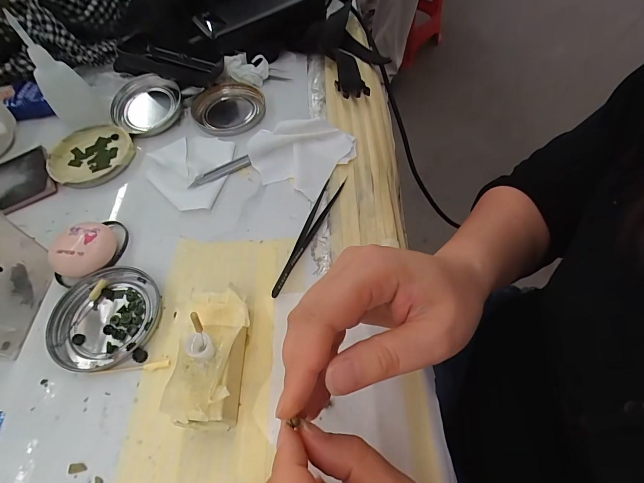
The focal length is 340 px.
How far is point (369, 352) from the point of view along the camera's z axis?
15.1 cm

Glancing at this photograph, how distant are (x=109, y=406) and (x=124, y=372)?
0.02 metres

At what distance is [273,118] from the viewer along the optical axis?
38.4 cm

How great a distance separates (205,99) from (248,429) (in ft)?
1.09

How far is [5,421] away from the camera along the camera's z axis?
0.23 meters

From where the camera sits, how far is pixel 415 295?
0.548ft

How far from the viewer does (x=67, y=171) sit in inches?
13.55

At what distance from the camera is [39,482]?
207mm

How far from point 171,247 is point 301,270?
0.381 feet

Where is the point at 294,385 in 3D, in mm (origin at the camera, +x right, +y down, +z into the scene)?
(-11, 61, 144)

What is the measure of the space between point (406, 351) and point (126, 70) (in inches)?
17.18

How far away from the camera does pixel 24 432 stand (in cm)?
22.3

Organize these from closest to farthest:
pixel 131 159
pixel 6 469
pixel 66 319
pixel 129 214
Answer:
pixel 6 469, pixel 66 319, pixel 129 214, pixel 131 159

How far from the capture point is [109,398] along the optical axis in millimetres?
231

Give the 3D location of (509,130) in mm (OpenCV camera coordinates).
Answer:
(858, -505, 1571)

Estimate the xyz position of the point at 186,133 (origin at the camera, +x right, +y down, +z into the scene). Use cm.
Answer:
(-14.5, -11.4, 36.6)

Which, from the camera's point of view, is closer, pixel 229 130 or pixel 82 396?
pixel 82 396

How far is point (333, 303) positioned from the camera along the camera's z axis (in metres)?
0.15

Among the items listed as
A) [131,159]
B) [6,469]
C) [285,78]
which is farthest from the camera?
[285,78]

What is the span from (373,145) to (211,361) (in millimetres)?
246

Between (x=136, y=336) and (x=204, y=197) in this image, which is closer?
(x=136, y=336)

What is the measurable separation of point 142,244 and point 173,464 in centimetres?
17.2

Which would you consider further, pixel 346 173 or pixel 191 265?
pixel 346 173
